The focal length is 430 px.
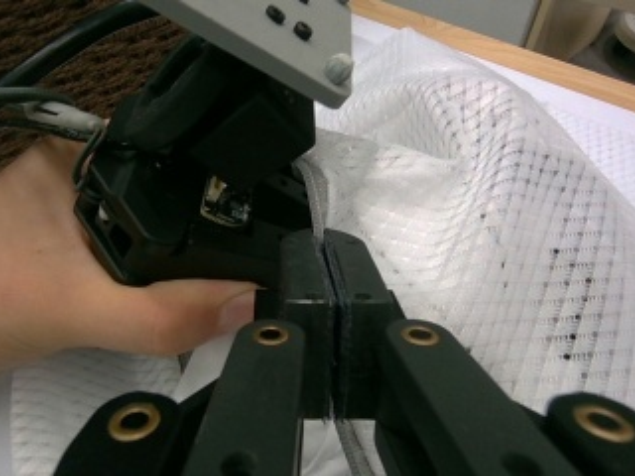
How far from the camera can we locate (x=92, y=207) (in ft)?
0.397

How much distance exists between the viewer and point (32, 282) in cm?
11.7

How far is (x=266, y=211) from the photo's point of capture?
0.163 metres

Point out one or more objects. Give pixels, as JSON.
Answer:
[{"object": "mesh", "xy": [554, 246]}]

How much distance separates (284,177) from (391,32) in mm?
313

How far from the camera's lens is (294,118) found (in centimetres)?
10.5

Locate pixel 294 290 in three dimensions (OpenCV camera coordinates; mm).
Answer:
(-4, 10, 81)

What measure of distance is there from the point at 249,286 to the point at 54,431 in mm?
111

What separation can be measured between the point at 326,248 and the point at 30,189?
0.101 meters

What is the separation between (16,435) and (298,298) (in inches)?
6.34

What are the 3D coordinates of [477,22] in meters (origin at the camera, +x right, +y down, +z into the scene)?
(0.471, -0.640, 1.318)

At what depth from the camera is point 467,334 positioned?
0.412 ft

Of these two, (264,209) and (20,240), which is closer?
(20,240)

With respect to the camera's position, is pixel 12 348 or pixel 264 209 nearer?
pixel 12 348

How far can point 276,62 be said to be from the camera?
3.32 inches

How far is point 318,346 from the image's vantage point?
7.8cm

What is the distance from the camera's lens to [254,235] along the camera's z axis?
0.133 m

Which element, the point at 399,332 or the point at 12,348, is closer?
the point at 399,332
